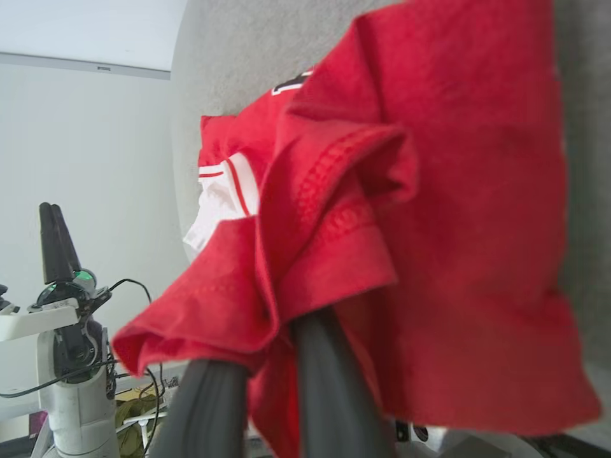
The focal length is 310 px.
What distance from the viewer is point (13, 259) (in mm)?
751

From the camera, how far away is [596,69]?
0.095 m

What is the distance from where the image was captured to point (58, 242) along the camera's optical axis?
1.005ft

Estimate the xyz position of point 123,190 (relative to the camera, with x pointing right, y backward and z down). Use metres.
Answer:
(-0.554, -0.892, -0.118)

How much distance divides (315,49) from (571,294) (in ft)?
0.593

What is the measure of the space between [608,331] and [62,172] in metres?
1.116

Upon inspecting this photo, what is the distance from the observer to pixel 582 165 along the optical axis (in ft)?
0.338

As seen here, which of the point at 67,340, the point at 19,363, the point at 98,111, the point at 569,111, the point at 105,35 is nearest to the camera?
the point at 569,111

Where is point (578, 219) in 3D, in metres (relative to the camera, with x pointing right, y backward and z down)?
(0.088, -0.107, -0.003)

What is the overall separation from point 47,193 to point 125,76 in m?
0.485

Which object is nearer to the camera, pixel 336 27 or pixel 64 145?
pixel 336 27

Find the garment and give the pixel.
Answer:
[438,223]

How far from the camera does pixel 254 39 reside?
10.72 inches

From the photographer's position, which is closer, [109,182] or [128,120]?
[109,182]

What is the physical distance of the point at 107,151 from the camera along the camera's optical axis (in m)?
0.930

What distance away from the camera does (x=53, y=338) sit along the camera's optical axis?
29.7 cm

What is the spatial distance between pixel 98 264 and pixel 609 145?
1.045 m

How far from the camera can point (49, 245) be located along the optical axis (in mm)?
305
